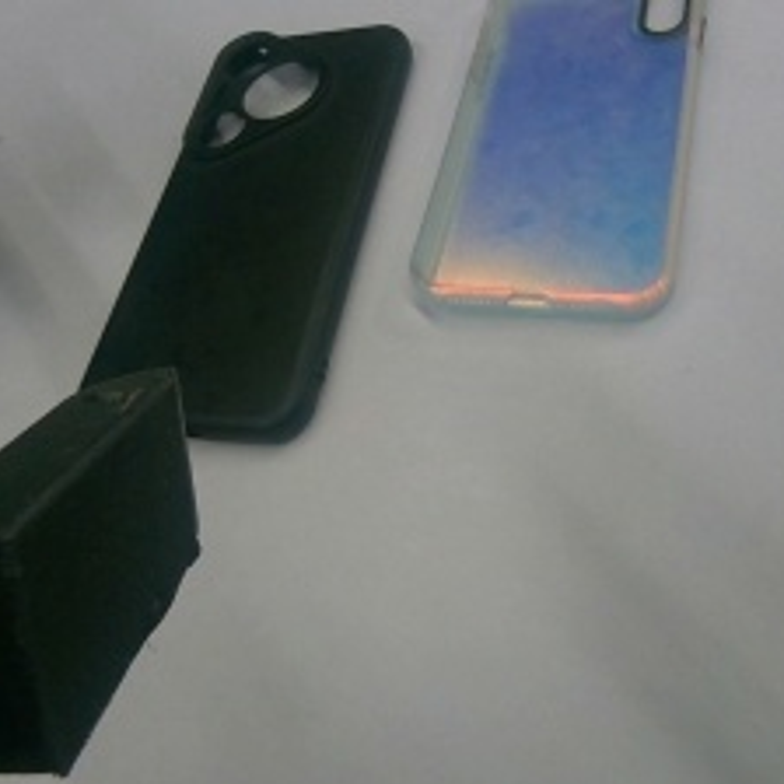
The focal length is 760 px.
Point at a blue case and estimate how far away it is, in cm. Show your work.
Pixel: (582, 148)
Opposite edges: (448, 141), (685, 163)
Size in pixels = sqrt((685 - 448)**2 + (163 - 141)**2) = 238 px
Real size ~ 7.7 cm
Distance from the camera = focal length * real size / size in pixels = 760 * 7.7 / 238 = 24.6 cm
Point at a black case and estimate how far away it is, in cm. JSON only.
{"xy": [250, 225], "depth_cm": 24.2}
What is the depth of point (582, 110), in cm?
24.4
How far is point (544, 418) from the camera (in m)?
0.20
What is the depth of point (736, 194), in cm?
21.5
